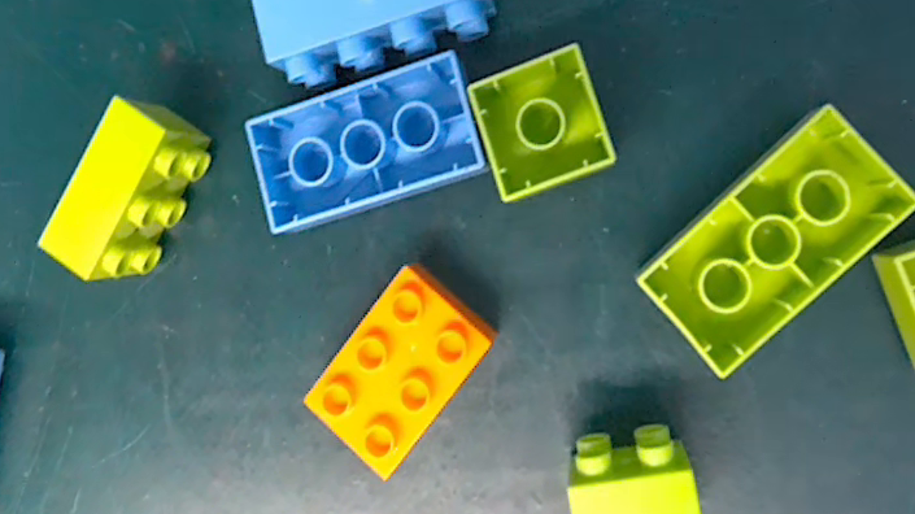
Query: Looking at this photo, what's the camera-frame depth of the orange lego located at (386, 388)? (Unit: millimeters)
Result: The estimated depth of the orange lego located at (386, 388) from the camera is 248 millimeters.
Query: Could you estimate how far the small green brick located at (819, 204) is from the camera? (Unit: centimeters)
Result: The distance between the lens and the small green brick located at (819, 204) is 22.9 centimeters.
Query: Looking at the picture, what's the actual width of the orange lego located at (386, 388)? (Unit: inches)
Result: The physical width of the orange lego located at (386, 388) comes out to 1.2 inches.
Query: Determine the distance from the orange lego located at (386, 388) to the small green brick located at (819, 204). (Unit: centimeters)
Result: The orange lego located at (386, 388) and the small green brick located at (819, 204) are 12.5 centimeters apart.
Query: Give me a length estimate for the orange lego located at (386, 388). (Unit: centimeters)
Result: The overall length of the orange lego located at (386, 388) works out to 4.9 centimeters.
